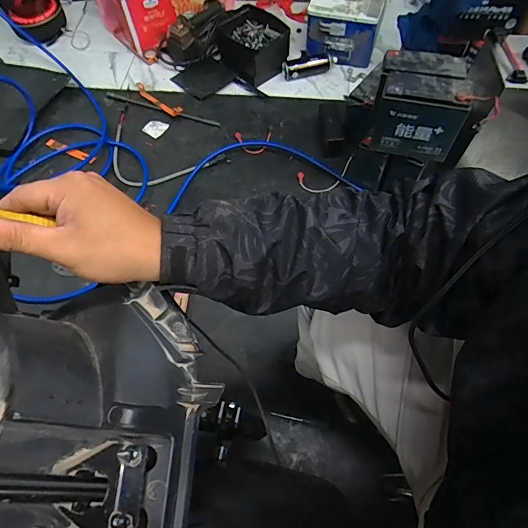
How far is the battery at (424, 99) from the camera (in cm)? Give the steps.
Endpoints: (437, 53), (411, 158)
Actual span ≈ 25.1 cm
Apparent span = sqrt((437 - 411)^2 + (158 - 53)^2) = 108 px
Focal length ≈ 400 px
Depth = focal length * actual span / apparent span = 400 * 25.1 / 108 = 93.0 cm
